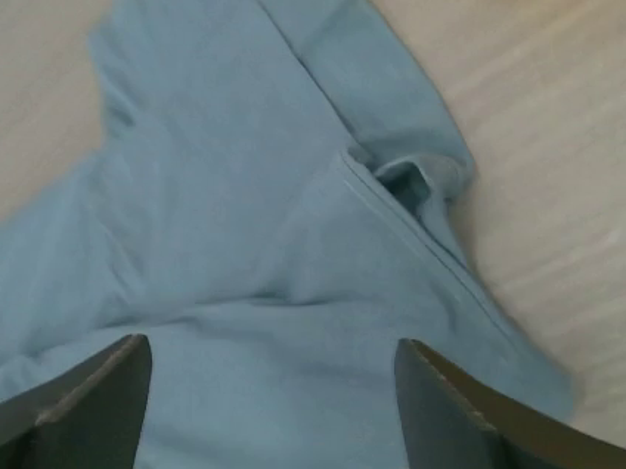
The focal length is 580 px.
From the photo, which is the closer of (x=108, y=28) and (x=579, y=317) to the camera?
(x=579, y=317)

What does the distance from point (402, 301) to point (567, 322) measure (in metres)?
0.081

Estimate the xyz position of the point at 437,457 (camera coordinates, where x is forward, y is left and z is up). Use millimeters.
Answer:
(109, -24, -43)

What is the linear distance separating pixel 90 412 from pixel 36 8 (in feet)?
1.792

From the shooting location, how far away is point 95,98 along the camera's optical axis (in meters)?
0.473

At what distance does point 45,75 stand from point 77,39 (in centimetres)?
5.0

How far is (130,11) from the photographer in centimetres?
46.4

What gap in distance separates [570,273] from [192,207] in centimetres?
24.2

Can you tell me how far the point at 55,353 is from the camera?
0.444 m

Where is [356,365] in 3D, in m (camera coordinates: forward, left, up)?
(0.320, -0.024, -0.073)

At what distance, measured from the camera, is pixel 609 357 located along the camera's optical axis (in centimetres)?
25.9

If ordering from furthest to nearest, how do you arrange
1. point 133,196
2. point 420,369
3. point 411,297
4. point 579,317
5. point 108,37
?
point 108,37, point 133,196, point 411,297, point 579,317, point 420,369

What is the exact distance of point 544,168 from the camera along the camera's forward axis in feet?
0.941

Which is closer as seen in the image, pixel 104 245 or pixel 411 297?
pixel 411 297

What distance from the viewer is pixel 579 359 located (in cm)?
26.5

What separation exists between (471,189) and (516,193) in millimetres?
22

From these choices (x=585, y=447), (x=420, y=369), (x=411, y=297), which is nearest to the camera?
(x=585, y=447)

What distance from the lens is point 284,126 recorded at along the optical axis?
370mm

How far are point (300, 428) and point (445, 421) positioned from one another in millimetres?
241

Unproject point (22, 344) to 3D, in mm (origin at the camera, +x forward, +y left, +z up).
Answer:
(478, 250, -95)

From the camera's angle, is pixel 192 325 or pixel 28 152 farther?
pixel 28 152

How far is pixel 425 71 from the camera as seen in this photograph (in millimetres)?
327

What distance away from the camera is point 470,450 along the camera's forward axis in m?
0.091
